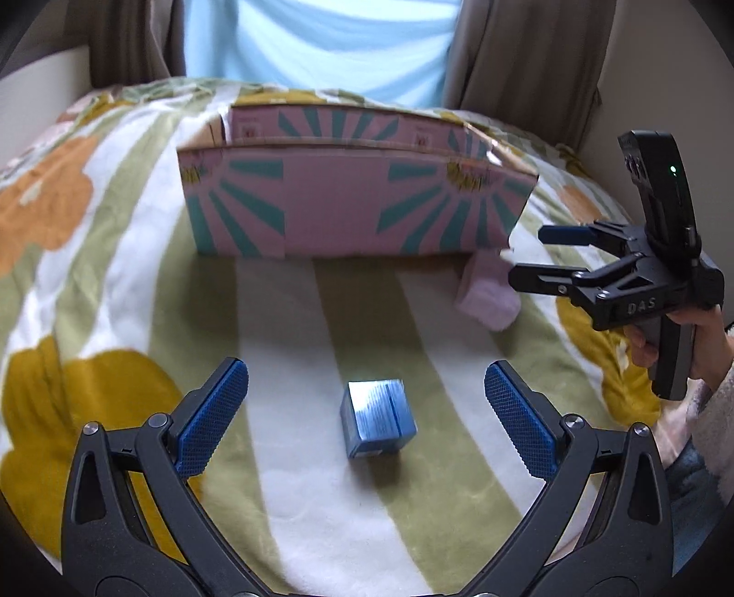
Estimate the camera's range to the spot at [383, 277]. Use centimetres. Answer in JSON.
Answer: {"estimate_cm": 25.2}
Depth reading at the spot at [348, 314]? Use centimetres. Answer in JSON.
Answer: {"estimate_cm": 22.0}
Which is the far one, the spot at [476, 416] or the spot at [423, 318]? Answer in JSON.
Answer: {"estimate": "spot at [423, 318]"}
I want to know how far the spot at [344, 435] is from the camera. Use centimetres. Answer in JSON.
Answer: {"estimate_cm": 15.9}
